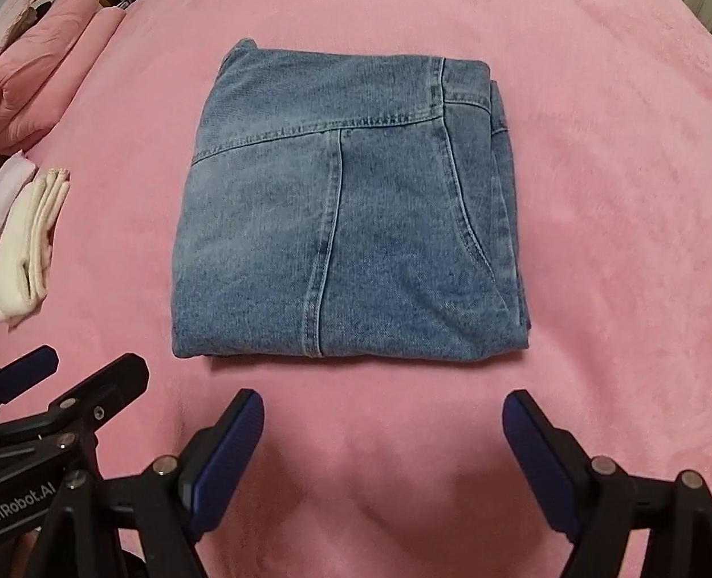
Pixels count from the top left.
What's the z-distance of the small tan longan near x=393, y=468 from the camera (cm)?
not in the image
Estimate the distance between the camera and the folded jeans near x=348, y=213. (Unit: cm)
around 25.7cm
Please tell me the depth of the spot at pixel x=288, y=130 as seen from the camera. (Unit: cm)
around 28.4cm
